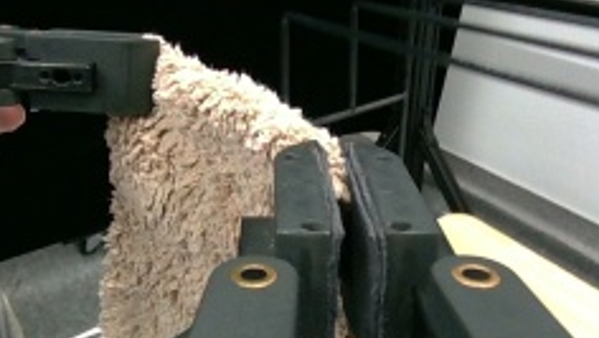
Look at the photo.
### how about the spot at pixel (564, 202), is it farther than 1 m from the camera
Yes.

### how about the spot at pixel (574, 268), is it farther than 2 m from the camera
No.

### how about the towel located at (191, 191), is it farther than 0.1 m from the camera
Yes.

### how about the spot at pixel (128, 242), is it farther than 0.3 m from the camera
No.

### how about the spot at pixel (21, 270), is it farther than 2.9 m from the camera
No.

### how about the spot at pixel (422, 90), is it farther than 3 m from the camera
No.

